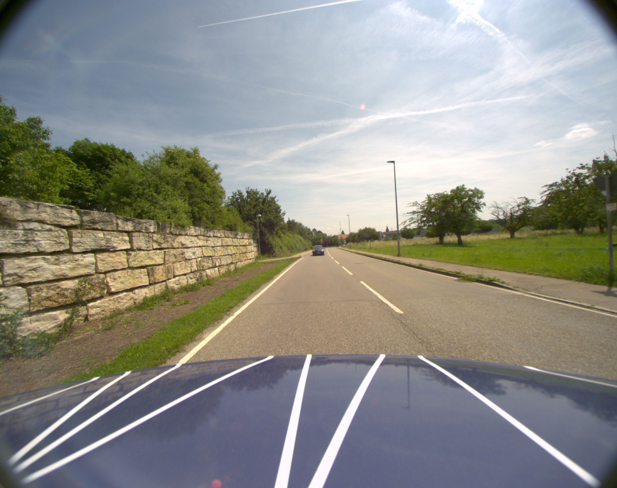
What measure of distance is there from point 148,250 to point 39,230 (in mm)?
2667

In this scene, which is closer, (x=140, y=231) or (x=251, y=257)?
(x=140, y=231)

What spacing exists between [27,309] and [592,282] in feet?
41.6

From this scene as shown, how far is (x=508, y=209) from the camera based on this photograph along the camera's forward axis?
116 feet

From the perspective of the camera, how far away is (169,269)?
751 centimetres

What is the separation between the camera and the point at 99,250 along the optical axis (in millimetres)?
5116

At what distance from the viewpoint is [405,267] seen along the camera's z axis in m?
13.3

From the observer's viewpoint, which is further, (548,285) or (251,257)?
(251,257)

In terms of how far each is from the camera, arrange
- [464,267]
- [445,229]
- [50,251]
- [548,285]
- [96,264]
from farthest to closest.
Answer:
[445,229] > [464,267] > [548,285] > [96,264] > [50,251]

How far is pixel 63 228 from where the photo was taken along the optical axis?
4475 mm

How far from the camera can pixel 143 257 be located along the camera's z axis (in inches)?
256

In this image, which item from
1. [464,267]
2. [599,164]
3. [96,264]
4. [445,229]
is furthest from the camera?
[445,229]

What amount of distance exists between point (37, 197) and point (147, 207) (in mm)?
2478

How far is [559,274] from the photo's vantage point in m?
6.91

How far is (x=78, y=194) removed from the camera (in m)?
8.64

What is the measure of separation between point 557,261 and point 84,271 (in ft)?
54.5

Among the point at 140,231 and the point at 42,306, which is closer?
the point at 42,306

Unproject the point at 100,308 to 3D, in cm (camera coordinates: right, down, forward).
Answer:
(-488, 144, 504)

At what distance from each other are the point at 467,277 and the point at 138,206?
39.8 ft

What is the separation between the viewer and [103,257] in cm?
532

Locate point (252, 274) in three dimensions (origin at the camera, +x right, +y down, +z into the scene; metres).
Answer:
(-3.46, 1.70, 13.15)

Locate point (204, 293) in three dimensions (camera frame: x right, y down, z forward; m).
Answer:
(-4.05, 1.82, 8.32)

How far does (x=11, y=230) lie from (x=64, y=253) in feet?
2.78
